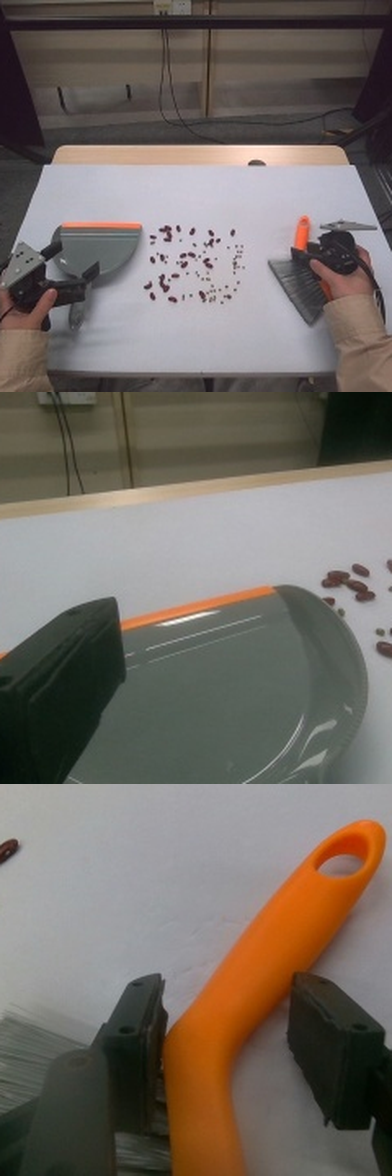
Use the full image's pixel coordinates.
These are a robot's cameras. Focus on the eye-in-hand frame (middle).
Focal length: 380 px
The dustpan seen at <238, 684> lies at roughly 20.2 cm from the camera.
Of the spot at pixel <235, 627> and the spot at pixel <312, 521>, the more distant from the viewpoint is the spot at pixel <312, 521>.
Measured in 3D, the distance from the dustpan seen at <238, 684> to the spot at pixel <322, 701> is 4.5 cm.
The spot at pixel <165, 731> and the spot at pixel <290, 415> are 165.7 cm apart.
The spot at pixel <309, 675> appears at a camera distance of 20.4 cm.
